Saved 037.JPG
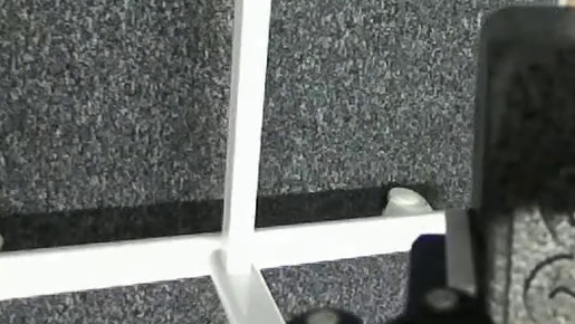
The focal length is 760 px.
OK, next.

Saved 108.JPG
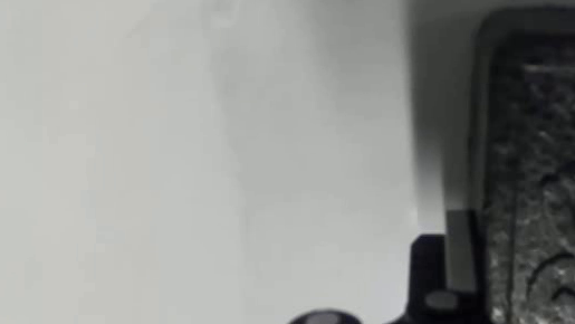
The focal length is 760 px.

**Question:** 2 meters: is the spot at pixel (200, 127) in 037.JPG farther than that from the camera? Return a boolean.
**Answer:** False

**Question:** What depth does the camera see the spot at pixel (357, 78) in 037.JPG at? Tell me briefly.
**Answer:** It's about 1.115 meters away.

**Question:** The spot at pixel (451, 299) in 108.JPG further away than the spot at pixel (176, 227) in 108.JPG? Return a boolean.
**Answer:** False

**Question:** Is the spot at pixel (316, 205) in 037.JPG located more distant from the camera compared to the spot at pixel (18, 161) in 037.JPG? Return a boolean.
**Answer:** True

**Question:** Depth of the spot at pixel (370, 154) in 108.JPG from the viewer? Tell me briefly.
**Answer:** Roughly 0.162 meters from the viewpoint.

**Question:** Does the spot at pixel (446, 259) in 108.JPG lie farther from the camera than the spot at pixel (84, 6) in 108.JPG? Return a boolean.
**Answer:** False

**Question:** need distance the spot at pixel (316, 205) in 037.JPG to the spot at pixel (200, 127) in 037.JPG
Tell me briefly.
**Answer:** ~0.223 meters

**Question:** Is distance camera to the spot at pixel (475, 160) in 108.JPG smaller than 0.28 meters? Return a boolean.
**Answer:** True

